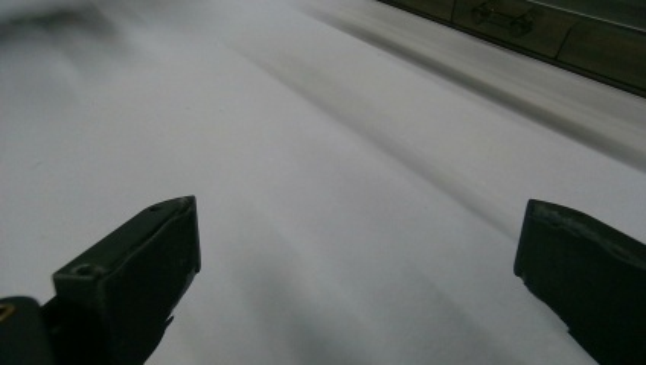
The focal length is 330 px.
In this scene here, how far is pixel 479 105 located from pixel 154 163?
0.181 meters

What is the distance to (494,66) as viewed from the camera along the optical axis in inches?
7.76

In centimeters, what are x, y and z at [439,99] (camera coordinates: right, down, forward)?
(6.6, -4.6, 18.5)

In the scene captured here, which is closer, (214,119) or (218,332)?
(218,332)

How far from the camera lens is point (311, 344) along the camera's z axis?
0.386 feet

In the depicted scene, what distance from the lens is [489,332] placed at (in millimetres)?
113

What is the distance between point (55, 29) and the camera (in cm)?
30.7

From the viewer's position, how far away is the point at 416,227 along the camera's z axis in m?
0.140

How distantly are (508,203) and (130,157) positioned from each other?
19.7 centimetres

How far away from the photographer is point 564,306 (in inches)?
3.02

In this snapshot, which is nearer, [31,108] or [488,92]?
[488,92]

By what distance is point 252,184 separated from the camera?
16.5 centimetres

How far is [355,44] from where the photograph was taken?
227 mm

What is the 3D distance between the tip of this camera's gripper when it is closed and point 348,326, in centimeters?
4.6

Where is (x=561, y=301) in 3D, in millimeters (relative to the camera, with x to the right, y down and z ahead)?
(56, 28, 77)

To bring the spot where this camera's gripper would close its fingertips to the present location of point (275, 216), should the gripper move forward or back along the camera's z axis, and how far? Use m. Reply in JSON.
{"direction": "forward", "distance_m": 0.040}

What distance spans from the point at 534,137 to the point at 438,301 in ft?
0.323

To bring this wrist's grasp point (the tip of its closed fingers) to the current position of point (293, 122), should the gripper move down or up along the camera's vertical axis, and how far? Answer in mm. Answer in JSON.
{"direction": "up", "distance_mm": 41}

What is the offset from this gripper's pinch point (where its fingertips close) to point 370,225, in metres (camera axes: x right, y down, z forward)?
(0.012, 0.012, 0.031)

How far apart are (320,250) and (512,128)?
115 millimetres

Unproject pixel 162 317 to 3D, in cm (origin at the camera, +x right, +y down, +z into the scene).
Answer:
(-3.2, 2.7, 6.6)

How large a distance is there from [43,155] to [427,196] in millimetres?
224

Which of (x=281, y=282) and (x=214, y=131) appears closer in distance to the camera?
(x=281, y=282)

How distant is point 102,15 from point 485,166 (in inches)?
14.13

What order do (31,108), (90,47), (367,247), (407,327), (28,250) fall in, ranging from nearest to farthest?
(407,327)
(367,247)
(28,250)
(31,108)
(90,47)

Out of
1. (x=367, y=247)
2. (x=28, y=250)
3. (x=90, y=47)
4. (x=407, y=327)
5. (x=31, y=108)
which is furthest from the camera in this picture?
(x=90, y=47)

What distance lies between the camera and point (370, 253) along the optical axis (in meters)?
0.136
